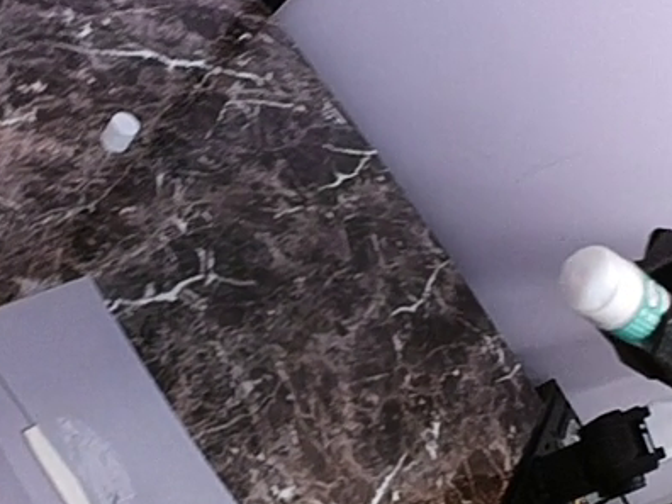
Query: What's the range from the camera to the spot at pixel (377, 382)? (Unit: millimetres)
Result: Depth: 508 millimeters.
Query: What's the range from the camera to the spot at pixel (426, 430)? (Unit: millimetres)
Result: Depth: 521 millimeters.
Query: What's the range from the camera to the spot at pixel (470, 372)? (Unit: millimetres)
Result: Depth: 637 millimeters.
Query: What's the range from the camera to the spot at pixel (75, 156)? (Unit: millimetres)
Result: Depth: 404 millimeters.
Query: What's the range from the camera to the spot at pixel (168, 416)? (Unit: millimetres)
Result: Depth: 340 millimeters.
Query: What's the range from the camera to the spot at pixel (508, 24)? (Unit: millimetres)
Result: Depth: 722 millimeters.
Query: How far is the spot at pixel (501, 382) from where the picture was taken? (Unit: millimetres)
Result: Around 678 millimeters.
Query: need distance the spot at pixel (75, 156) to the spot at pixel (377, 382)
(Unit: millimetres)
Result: ~316 millimeters
